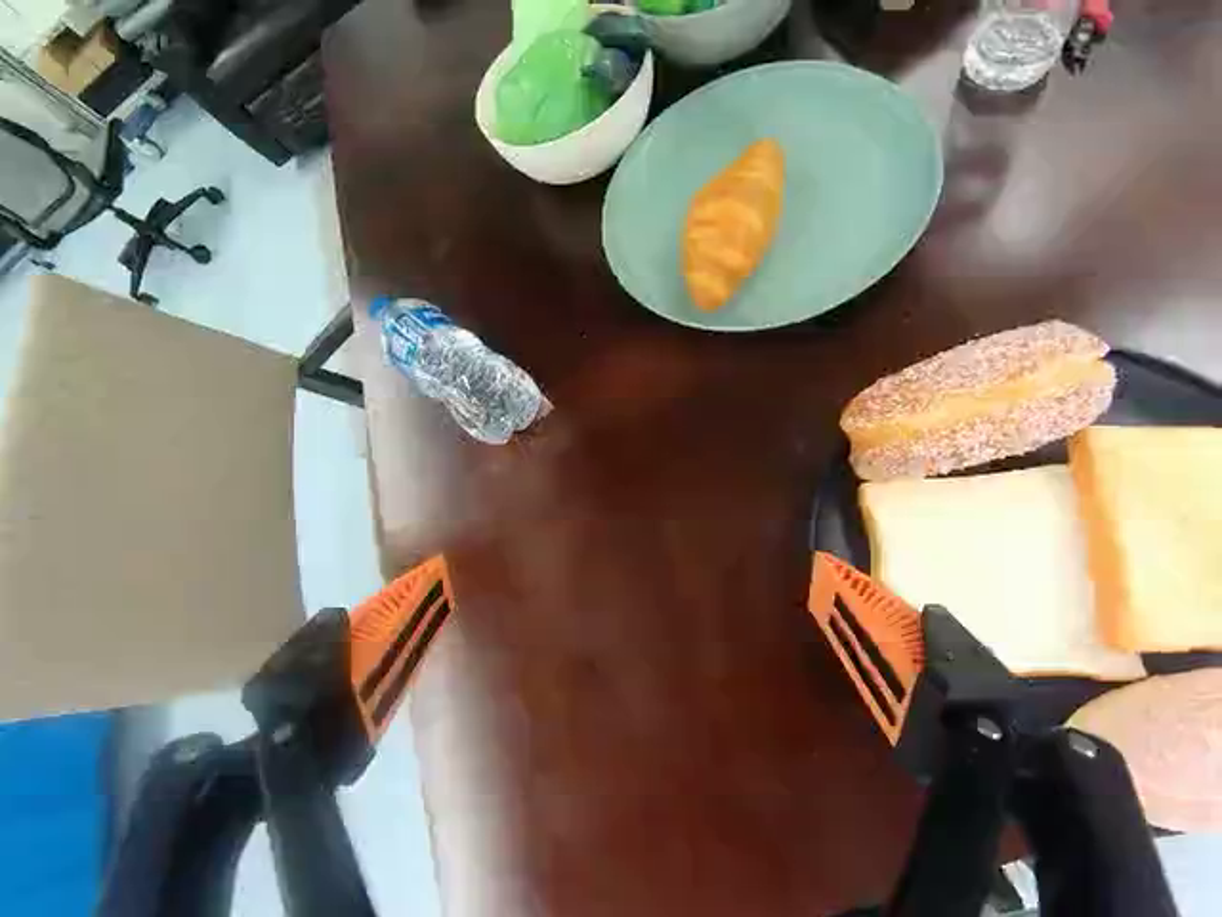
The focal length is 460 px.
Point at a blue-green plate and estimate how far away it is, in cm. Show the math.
Pixel: (867, 157)
Edge pixels: (614, 274), (924, 119)
Span in the image = sqrt((924 - 614)^2 + (274 - 119)^2) = 347 px
Actual span ≈ 25.4 cm
Depth = focal length * actual span / span in the image = 460 * 25.4 / 347 = 33.7 cm
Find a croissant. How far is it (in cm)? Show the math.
Pixel: (732, 222)
Edge pixels: (692, 299), (772, 140)
Span in the image = sqrt((772 - 692)^2 + (299 - 140)^2) = 178 px
Actual span ≈ 13.6 cm
Depth = focal length * actual span / span in the image = 460 * 13.6 / 178 = 35.1 cm
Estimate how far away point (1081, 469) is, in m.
0.23
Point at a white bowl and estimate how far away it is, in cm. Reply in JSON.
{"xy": [569, 149], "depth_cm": 38.0}
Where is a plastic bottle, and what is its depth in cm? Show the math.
Pixel: (459, 373)
Edge pixels: (425, 396), (477, 337)
Span in the image = sqrt((477 - 425)^2 + (396 - 337)^2) = 79 px
Actual span ≈ 6.2 cm
Depth = focal length * actual span / span in the image = 460 * 6.2 / 79 = 36.1 cm
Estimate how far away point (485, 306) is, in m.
0.42
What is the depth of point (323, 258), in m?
1.75
